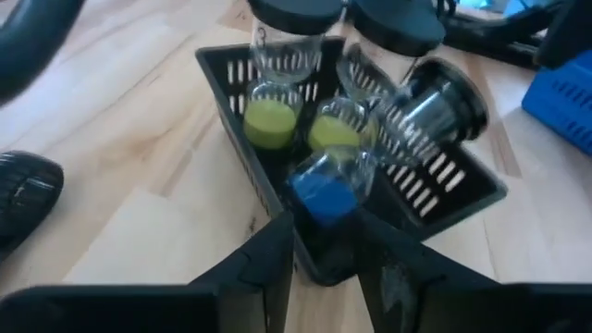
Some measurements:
(1) Give the coordinates of the black lid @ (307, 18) relative to where the fingertips meet when the gripper is closed, in cm, camera axes x right, y down, z forward.
Solution: (-0.6, -8.5, 2.1)
(2) Report the 3D vector pointing from the gripper's fingertips to the green content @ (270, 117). Axes: x right, y down, z forward. Units: cm.
Solution: (-2.6, -5.0, 6.9)
